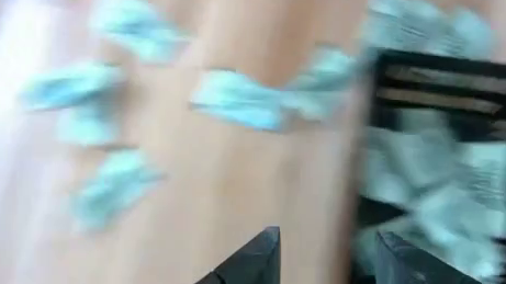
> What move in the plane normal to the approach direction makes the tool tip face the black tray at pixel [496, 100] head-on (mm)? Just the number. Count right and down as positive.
+121, -29
